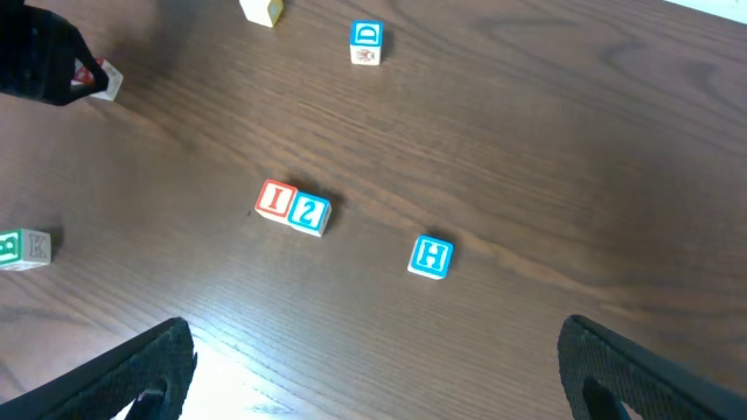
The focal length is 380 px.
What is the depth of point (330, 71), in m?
0.396
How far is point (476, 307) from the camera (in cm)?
34.0
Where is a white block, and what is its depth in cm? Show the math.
Pixel: (25, 244)
Opposite edges: (25, 229), (25, 268)
Apparent span = 268 - 229 = 39 px
Actual span: about 3.5 cm
Depth = focal length * actual span / apparent span = 380 * 3.5 / 39 = 34.1 cm
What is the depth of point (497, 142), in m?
0.377
